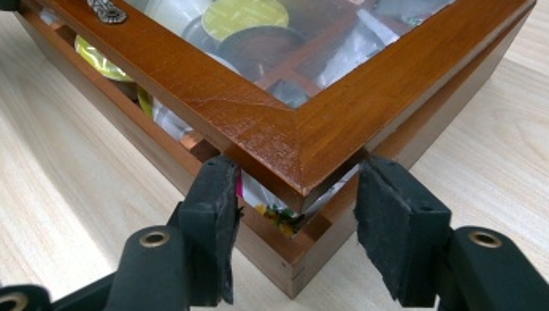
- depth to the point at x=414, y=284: 0.072 metres
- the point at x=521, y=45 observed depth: 0.246 metres
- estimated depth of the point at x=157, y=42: 0.105 metres
